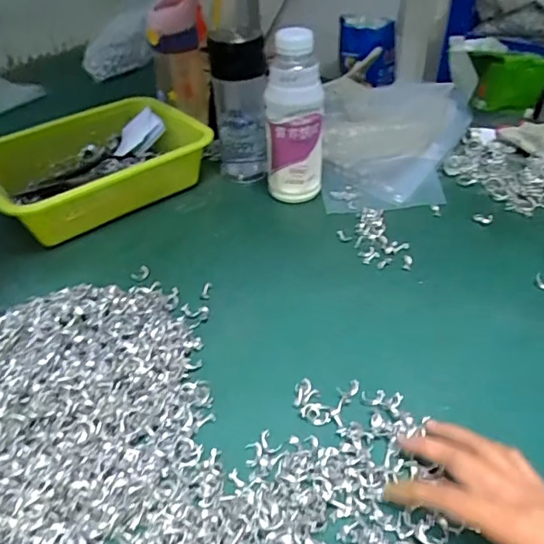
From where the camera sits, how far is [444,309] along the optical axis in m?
0.50

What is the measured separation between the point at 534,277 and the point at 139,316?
39.6cm

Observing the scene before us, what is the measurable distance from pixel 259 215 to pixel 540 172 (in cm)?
37.8

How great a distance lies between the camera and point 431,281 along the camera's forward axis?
1.698 feet

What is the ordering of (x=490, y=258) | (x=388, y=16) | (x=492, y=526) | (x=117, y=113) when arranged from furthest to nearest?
(x=388, y=16) > (x=117, y=113) > (x=490, y=258) > (x=492, y=526)

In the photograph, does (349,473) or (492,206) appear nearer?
(349,473)

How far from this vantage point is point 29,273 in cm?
55.1

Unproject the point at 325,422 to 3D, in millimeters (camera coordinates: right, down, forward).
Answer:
(42, 118, 389)

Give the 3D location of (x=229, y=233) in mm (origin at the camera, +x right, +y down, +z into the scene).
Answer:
(-49, -44, 574)

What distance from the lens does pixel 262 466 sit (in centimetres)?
36.0

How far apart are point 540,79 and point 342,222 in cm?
119.9

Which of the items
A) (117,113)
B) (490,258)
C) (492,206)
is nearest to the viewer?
(490,258)

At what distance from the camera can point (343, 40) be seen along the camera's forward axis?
191.0 cm

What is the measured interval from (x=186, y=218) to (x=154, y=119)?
0.16 metres

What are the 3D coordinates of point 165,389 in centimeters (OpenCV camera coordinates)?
(-8.7, 9.6, 40.7)

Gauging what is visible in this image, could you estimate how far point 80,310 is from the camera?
45.3 centimetres

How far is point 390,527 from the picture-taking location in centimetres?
32.5

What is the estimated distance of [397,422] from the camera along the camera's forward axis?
381 mm

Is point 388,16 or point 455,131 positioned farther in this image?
point 388,16

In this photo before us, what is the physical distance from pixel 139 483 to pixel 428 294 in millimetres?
325

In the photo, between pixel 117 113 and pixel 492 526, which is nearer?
pixel 492 526

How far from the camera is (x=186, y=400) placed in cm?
40.6

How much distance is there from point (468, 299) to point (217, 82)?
1.240 feet
